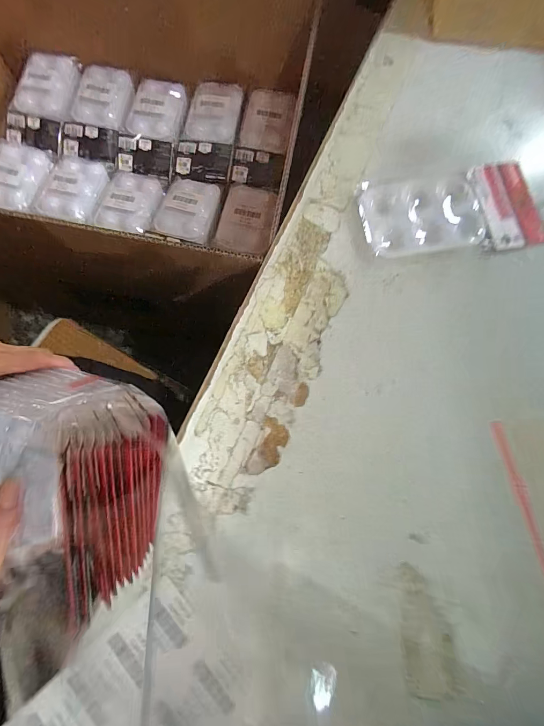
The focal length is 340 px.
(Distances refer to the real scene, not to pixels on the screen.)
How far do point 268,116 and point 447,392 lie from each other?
0.553 meters

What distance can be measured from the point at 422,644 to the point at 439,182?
43.7 cm

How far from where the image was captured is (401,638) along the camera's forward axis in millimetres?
310

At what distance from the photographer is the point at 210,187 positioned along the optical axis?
56.2 centimetres

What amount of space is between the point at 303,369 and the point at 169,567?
0.213 metres

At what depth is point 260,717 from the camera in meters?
0.290

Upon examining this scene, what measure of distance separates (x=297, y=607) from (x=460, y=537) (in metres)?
0.157

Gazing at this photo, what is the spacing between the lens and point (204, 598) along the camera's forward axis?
0.302 metres

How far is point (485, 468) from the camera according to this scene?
1.122 ft

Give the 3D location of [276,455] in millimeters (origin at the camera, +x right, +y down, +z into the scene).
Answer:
(4, 86, 328)

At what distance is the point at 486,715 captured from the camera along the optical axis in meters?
0.303

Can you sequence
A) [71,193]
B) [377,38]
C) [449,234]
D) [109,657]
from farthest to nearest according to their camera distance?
[71,193]
[377,38]
[449,234]
[109,657]

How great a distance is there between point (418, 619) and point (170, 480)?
243 millimetres

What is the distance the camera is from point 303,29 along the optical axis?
0.524m

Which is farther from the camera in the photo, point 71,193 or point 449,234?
point 71,193

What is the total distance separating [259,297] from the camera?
1.155ft

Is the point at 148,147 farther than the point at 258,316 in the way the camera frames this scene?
Yes

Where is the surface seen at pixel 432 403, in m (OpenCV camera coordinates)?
(0.155, 0.038, 0.345)

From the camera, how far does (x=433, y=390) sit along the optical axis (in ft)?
1.141

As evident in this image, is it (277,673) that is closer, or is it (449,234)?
(277,673)

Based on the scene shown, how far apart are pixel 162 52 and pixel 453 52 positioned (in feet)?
1.686

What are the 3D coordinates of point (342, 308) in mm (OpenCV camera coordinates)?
(72, -57, 354)

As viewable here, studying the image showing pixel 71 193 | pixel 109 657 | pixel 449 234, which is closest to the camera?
pixel 109 657
